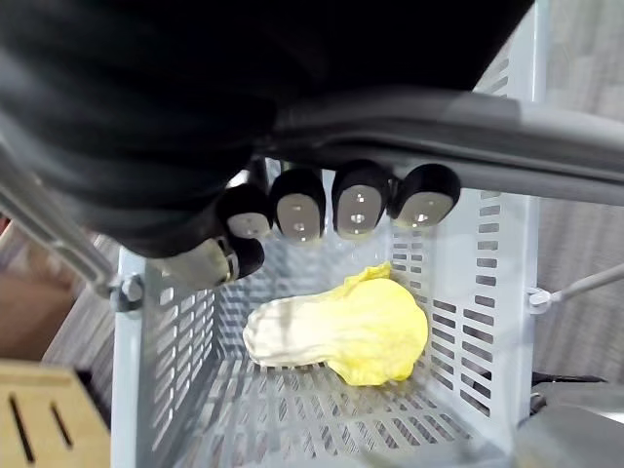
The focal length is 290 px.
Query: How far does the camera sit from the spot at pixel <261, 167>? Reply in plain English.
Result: 9.7 cm or so.
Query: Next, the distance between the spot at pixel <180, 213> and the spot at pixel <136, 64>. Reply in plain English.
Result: Looks like 3.2 cm.
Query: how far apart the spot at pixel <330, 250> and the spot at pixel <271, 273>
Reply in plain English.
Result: Close to 8.1 cm.
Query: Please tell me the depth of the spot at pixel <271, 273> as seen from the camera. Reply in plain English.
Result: Maybe 37.2 cm.
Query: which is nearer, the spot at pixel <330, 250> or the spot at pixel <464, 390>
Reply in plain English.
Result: It looks like the spot at pixel <464, 390> is nearer.
